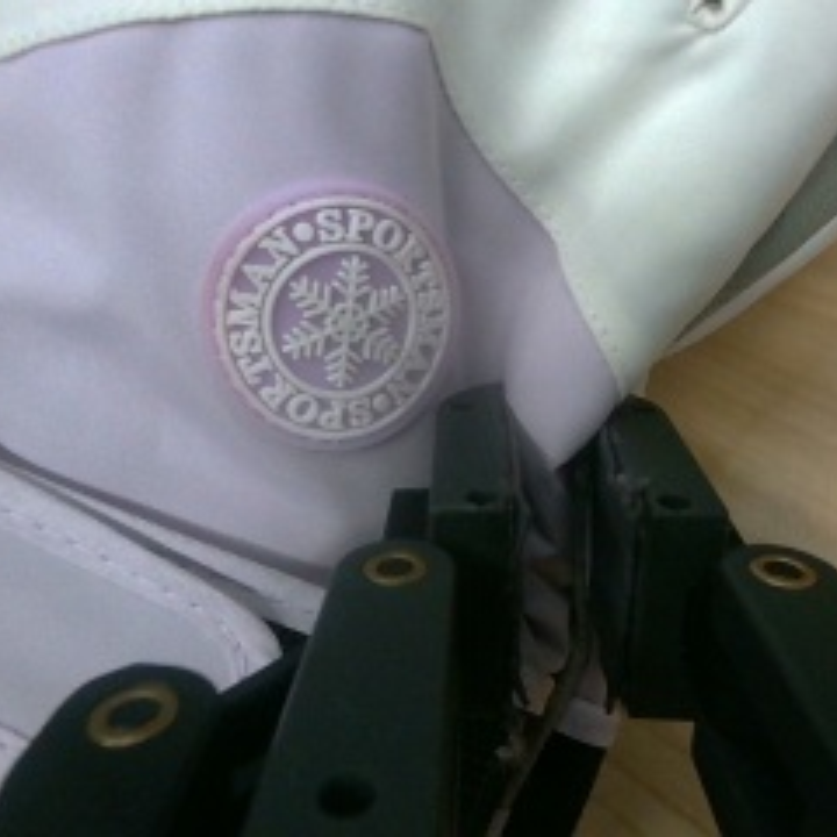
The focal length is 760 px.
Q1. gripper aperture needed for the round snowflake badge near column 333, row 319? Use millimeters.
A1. About 27 mm

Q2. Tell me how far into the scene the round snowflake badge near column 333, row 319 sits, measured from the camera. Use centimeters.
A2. About 8.5 cm

